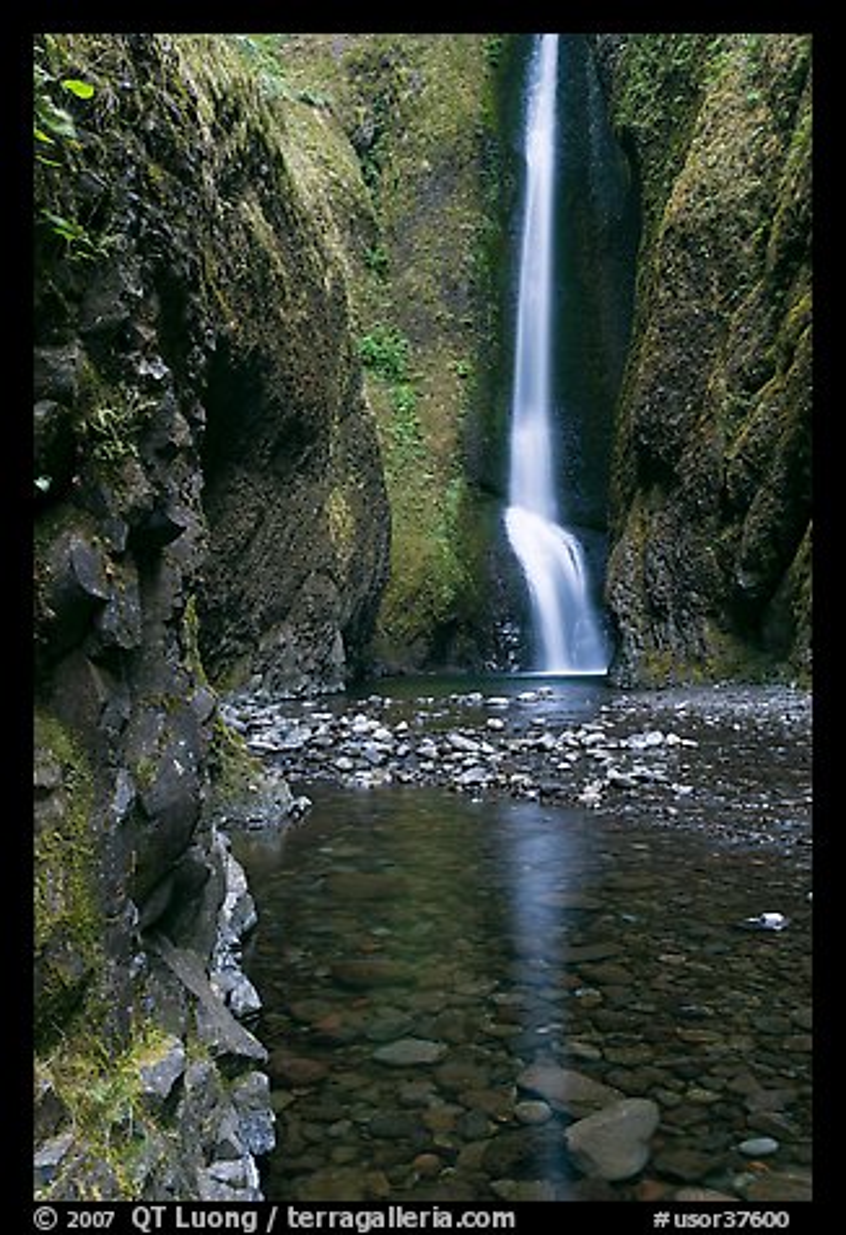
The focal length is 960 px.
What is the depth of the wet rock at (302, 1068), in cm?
332.8
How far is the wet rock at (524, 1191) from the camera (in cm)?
259.4
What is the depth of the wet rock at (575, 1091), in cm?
313.5
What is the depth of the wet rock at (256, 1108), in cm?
287.1
